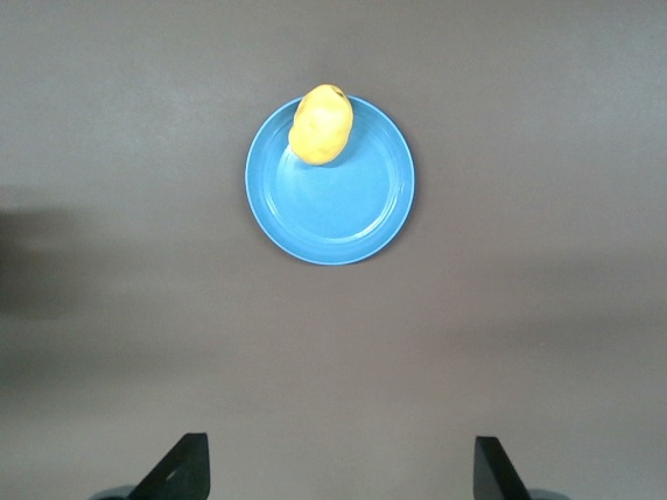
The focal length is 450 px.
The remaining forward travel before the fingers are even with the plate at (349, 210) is 404 millimetres.
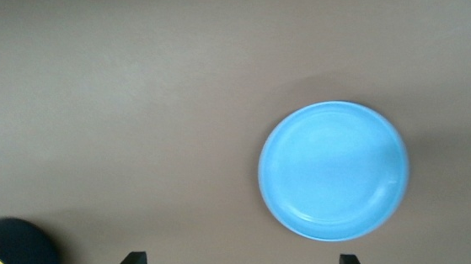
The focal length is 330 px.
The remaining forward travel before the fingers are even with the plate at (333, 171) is 296 millimetres.
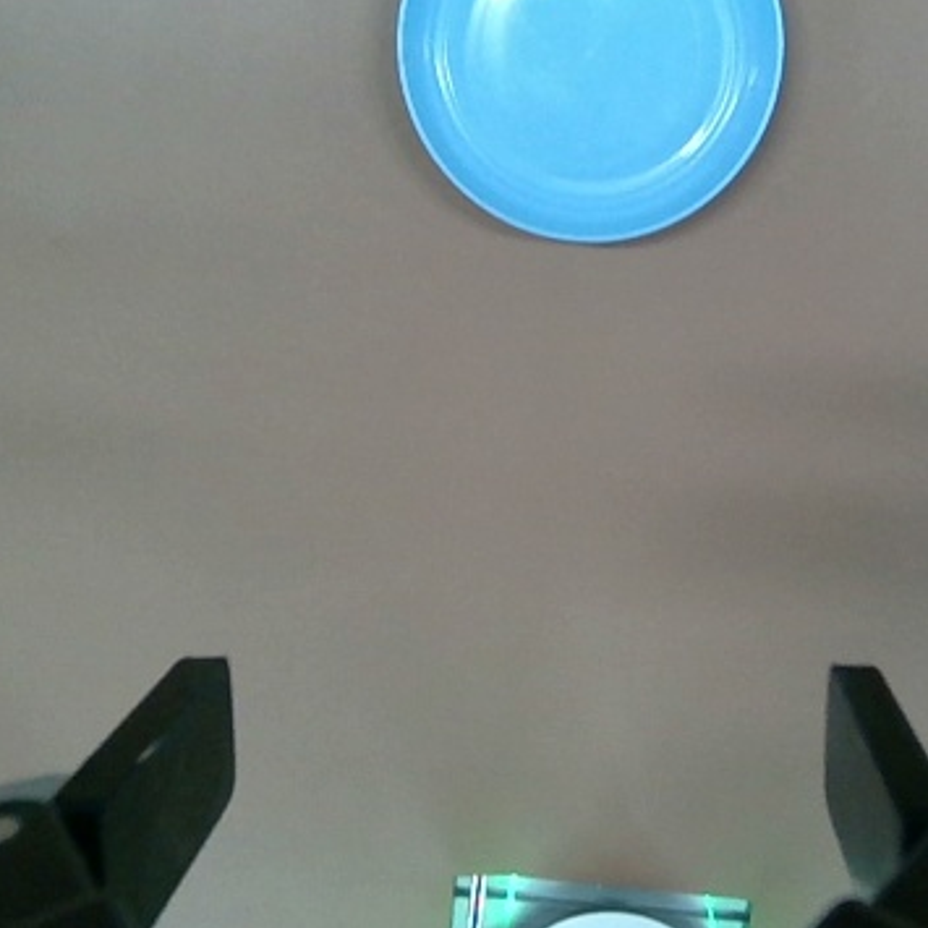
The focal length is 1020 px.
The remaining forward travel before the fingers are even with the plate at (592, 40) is 393 millimetres.
